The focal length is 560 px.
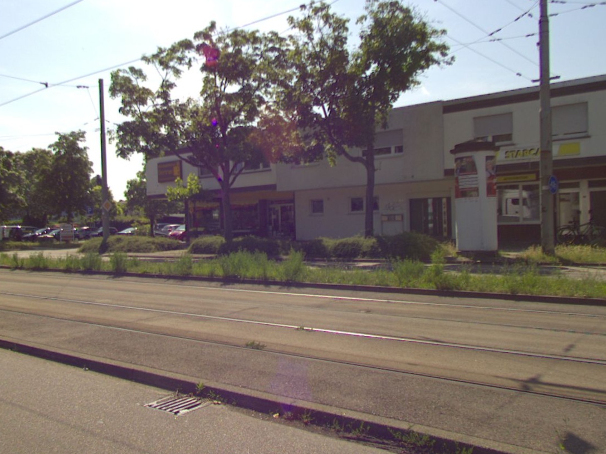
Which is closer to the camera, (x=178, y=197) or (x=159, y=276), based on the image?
(x=159, y=276)

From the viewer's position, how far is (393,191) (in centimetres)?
3218

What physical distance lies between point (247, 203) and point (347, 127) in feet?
54.4

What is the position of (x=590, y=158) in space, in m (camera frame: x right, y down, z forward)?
(11.94, -2.81, 25.59)

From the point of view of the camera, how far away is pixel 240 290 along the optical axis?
1262 centimetres

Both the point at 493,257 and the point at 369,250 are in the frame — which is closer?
the point at 493,257

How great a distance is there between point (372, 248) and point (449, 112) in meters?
9.72

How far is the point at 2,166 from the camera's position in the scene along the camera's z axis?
144ft

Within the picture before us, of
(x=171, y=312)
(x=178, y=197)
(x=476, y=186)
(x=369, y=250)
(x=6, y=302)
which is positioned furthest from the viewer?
(x=178, y=197)

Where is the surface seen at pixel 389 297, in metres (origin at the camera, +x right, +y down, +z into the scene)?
(1.60, 1.30, 10.92)

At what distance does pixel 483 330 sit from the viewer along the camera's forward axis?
25.4ft

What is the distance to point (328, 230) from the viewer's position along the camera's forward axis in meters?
34.4

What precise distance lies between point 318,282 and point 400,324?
4566mm

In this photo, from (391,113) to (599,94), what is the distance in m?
8.99

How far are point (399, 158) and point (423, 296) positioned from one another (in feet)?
64.9

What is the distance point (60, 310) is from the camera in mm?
9949

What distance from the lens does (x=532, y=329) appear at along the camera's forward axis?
7.64m

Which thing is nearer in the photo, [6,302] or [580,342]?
[580,342]

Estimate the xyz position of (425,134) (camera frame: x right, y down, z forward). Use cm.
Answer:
(600, -450, 2910)

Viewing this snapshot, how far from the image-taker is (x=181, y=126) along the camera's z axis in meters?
26.0

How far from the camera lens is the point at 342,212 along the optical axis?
111ft

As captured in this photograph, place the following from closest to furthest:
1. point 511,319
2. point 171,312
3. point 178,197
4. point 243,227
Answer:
point 511,319 → point 171,312 → point 178,197 → point 243,227

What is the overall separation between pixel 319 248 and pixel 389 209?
9670mm
